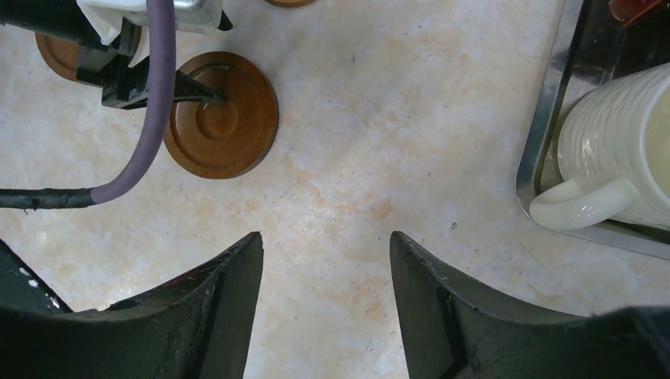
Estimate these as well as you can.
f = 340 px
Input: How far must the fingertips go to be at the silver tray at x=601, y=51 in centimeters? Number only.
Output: 24.8
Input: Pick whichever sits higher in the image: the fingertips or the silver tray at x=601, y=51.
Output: the silver tray at x=601, y=51
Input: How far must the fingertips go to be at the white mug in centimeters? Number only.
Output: 16.8
